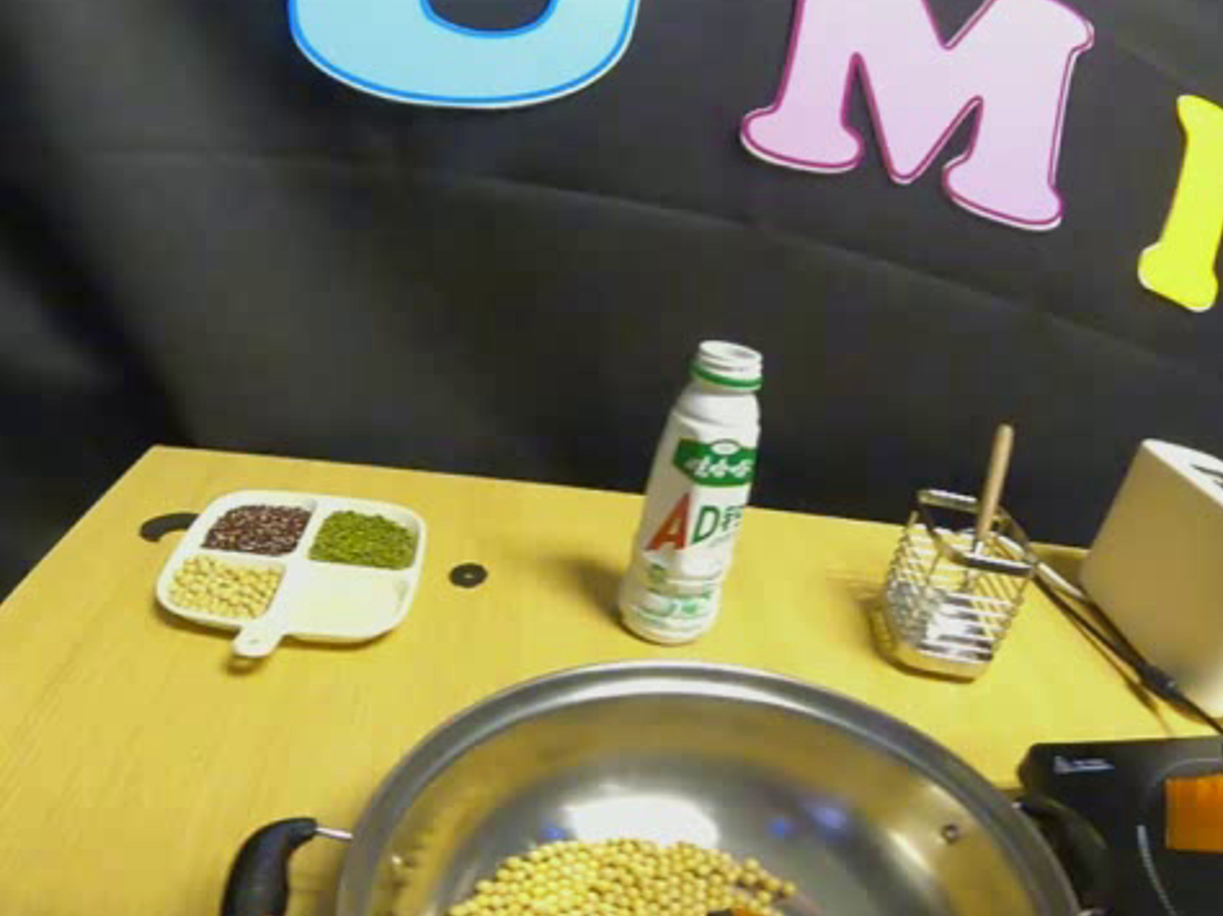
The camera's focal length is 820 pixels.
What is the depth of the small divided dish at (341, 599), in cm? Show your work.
Real span: about 16.7 cm
Opposite edges: (158, 574), (419, 574)
Span in the image = 419 - 158 = 261 px
Depth = focal length * real span / span in the image = 820 * 16.7 / 261 = 52.5 cm
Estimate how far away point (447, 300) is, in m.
0.685
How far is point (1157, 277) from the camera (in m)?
0.640
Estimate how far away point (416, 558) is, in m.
0.545
